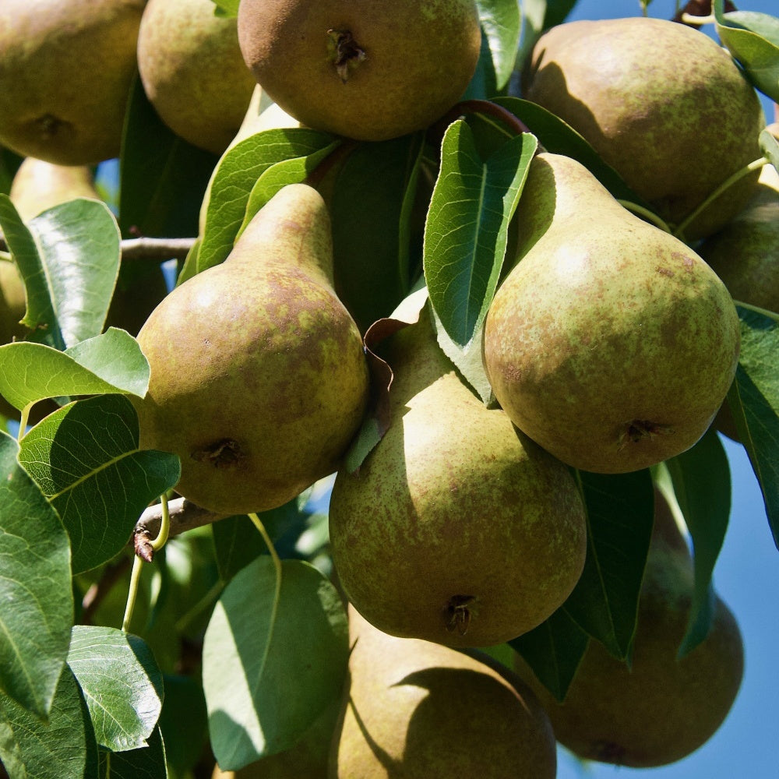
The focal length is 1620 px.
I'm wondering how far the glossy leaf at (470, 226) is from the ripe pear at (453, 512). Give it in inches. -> 3.7
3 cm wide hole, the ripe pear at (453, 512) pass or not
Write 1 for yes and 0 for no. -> 0
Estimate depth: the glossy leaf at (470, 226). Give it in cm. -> 48.9
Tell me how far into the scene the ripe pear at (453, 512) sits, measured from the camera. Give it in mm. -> 445
